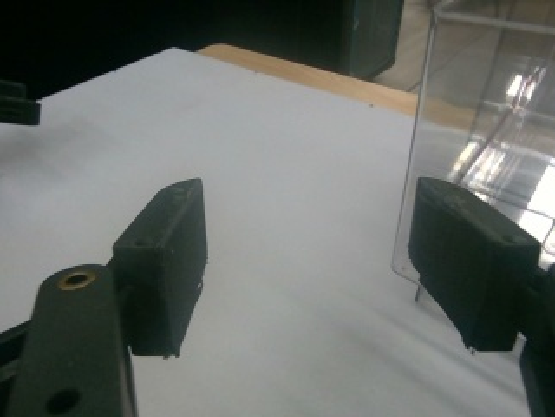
Q1. From where the camera stands, is point (389, 129) or point (406, 58) closer?
A1. Point (389, 129) sits closer.

Q2. How far off is point (406, 58) from point (215, 72)? (in m)
A2. Straight line: 2.085 meters.

Q3. Please report the distance between the lens and point (45, 176). (in m)
A3. About 0.411 meters.

Q4. I'd like to know how much farther point (215, 72) is than point (477, 358) from where the camera is. (in m)
A4. My estimate is 0.362 meters.

Q5. Which is farther out, point (70, 145) or point (474, 303)?
A5. Point (70, 145).

Q6. Next, the distance between point (477, 358) and point (45, 176). (in m)
A6. Approximately 0.437 meters.

